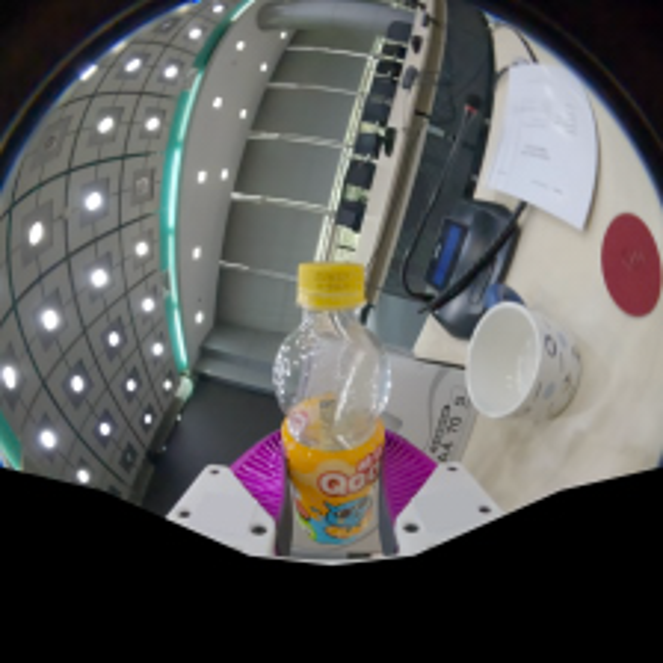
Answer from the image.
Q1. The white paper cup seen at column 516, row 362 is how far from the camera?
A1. 0.22 m.

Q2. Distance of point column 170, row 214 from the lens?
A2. 2.60 m.

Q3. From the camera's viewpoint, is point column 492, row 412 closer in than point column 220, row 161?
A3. Yes.

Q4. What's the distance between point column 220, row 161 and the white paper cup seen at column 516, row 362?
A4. 4.57 m.

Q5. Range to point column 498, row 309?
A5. 0.19 m.

